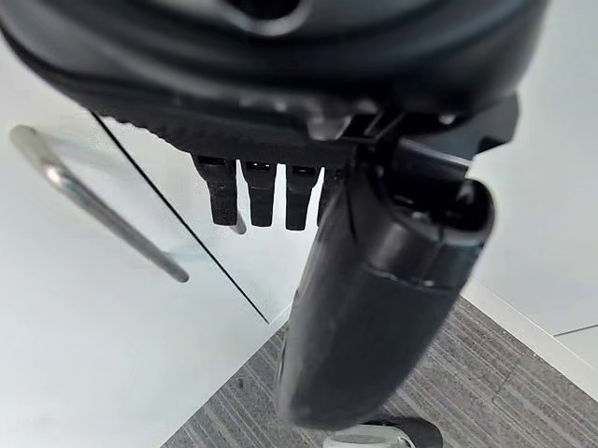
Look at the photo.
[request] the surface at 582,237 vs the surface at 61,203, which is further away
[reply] The surface at 582,237
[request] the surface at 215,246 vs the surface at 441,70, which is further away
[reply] The surface at 215,246
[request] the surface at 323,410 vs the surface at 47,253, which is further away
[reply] The surface at 47,253
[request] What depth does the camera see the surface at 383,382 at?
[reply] Roughly 0.065 m
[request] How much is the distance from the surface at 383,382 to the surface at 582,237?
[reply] Roughly 0.470 m
